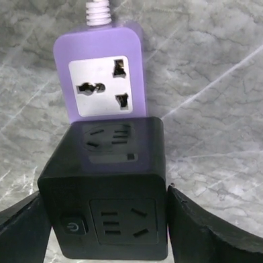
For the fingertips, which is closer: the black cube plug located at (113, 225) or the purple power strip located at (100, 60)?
the black cube plug

